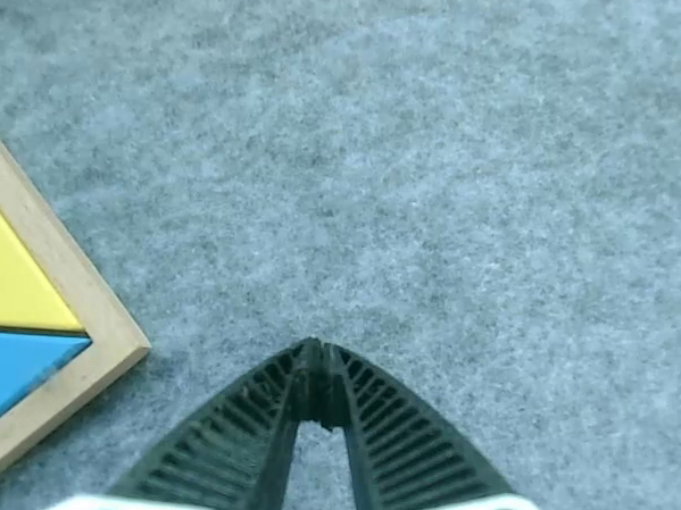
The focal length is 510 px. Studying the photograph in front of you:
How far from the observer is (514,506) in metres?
0.075

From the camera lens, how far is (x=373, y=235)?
15.2 centimetres

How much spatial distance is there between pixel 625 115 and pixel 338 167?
9.0cm

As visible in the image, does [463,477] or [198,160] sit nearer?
[463,477]

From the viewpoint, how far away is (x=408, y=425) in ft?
0.306

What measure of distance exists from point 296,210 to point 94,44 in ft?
0.305

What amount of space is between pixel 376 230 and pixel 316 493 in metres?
0.074

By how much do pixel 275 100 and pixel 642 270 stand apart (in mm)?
123

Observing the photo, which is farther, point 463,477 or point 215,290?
point 215,290

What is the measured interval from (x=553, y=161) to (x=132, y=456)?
14.8 cm

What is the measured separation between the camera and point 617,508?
13.1cm

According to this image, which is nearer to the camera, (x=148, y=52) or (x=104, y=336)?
(x=104, y=336)

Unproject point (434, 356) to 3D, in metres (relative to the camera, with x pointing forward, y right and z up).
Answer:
(0.142, 0.026, -0.028)

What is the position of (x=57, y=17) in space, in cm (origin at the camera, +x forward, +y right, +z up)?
(18.1, -9.8, 8.2)

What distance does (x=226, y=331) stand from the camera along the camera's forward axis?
14.9 cm

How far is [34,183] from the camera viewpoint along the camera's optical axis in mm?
166

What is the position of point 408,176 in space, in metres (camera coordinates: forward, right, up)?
(0.155, 0.021, 0.024)

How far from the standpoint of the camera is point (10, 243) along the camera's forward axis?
151 mm

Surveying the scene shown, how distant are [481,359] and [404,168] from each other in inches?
2.39

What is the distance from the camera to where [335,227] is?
0.503 ft

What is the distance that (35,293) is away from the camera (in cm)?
14.7

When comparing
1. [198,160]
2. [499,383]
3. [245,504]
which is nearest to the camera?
[245,504]

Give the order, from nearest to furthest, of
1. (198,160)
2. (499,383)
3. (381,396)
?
(381,396)
(499,383)
(198,160)
